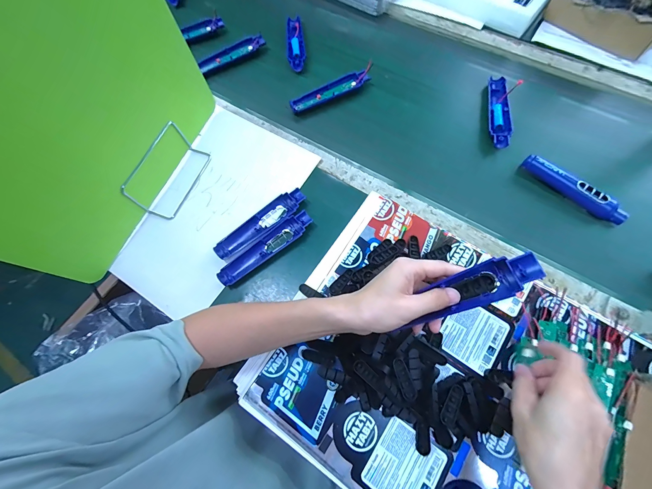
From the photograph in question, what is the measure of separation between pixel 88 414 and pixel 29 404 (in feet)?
0.13

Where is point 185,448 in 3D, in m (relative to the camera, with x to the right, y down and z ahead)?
(-0.141, 0.204, 0.283)

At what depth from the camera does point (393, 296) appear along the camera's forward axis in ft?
0.97

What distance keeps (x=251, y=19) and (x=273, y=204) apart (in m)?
0.49

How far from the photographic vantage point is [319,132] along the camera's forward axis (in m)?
0.64

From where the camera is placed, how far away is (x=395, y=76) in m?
0.63

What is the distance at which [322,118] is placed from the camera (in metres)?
0.62

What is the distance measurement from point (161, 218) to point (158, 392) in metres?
0.32

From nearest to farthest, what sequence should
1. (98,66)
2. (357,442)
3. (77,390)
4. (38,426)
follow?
(38,426)
(77,390)
(98,66)
(357,442)

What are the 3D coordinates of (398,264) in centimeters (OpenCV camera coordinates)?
(7.9, 2.2, 30.9)

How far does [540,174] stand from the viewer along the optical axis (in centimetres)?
48.9

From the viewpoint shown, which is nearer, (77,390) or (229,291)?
(77,390)

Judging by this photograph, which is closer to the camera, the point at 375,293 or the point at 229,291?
the point at 375,293

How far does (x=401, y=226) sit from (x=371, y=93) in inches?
13.28

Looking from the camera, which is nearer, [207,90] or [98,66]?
[98,66]

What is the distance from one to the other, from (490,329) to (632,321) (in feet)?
0.66

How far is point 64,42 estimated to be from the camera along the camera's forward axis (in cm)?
21.4

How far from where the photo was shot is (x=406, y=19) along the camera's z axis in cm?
66.0

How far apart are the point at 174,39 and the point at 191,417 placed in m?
0.53

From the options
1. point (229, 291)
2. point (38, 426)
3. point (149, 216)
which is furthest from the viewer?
point (149, 216)

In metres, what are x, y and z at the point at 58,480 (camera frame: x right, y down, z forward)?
(-0.183, 0.162, 0.194)

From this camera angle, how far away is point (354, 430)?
0.37 metres

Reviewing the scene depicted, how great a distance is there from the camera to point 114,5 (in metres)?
0.29
